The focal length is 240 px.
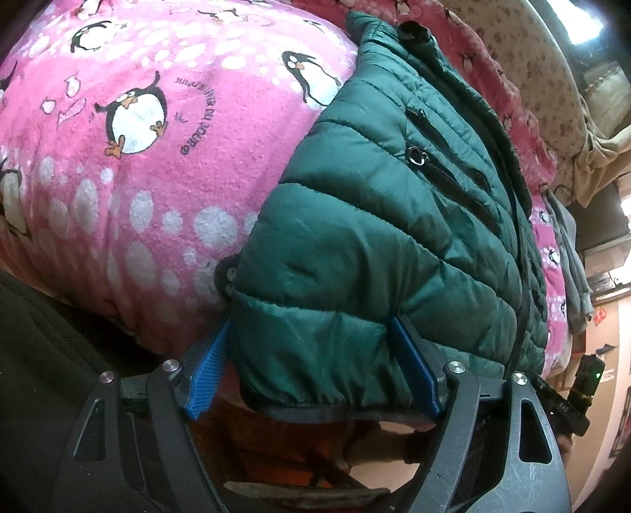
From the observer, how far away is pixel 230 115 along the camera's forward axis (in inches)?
3.31

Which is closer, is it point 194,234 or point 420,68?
point 194,234

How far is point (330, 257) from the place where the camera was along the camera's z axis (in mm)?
80

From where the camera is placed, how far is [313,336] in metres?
0.078

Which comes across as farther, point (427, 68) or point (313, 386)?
point (427, 68)

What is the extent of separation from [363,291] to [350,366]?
0.029m

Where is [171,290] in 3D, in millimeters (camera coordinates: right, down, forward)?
(-54, 12, 83)

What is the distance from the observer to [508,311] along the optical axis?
11.9 cm

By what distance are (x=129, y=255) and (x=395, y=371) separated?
0.386 feet

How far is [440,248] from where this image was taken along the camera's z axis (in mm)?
100

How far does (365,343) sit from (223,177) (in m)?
0.082

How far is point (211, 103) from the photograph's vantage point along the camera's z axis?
0.267ft

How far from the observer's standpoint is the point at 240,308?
0.253 feet

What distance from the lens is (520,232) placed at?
0.499 feet

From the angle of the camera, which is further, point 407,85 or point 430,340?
point 407,85

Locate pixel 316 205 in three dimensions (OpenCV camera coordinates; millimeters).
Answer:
(1, -18, 79)

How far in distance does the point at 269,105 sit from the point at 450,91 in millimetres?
227

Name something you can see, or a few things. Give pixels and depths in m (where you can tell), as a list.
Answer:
- grey garment [571, 268]
- dark green quilted puffer jacket [375, 220]: 0.086 m
- pink penguin-print blanket [138, 138]: 0.070 m
